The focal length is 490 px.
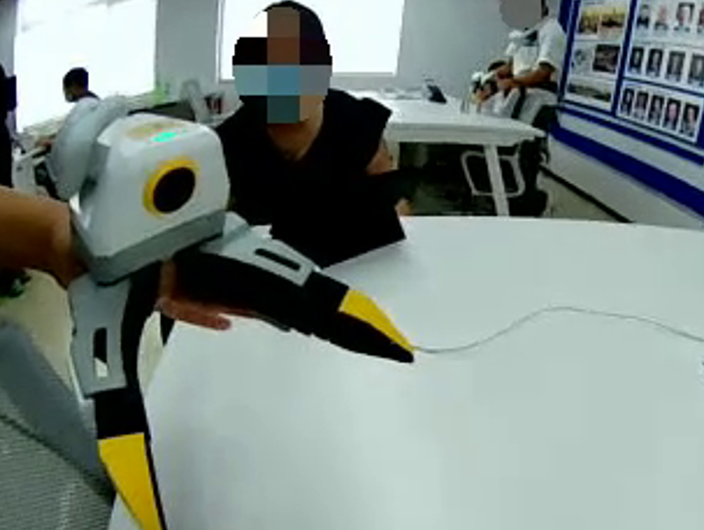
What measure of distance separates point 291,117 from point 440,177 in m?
1.946

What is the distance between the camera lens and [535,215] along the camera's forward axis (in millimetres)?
2775

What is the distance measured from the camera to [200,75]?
428.3 centimetres

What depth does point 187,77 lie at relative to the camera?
4.284m

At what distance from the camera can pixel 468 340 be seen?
19.32 inches

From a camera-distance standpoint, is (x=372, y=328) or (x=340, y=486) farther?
(x=340, y=486)

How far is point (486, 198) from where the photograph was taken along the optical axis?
8.763 feet

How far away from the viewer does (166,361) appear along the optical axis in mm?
484

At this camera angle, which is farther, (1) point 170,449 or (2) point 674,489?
(1) point 170,449

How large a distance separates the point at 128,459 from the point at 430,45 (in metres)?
4.702

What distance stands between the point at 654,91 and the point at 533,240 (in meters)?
2.944

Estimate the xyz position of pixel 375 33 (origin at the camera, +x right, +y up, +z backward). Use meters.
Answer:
(0.078, 2.168, -4.240)

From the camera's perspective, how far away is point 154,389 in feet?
1.448

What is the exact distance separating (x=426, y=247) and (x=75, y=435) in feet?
1.764

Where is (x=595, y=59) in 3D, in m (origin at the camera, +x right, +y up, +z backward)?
(1.883, 1.877, -3.572)

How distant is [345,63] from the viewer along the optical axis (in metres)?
4.340

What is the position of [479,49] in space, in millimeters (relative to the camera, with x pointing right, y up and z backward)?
(1054, 2105, -4282)

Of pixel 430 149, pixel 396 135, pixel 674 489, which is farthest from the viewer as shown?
pixel 430 149

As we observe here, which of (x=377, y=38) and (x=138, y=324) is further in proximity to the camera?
(x=377, y=38)

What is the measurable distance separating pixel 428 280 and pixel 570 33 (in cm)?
445.4

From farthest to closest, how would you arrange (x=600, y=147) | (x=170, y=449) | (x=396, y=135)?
(x=600, y=147) > (x=396, y=135) > (x=170, y=449)

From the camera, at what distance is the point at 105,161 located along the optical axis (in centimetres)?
18.9

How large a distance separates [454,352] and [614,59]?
383.5 cm
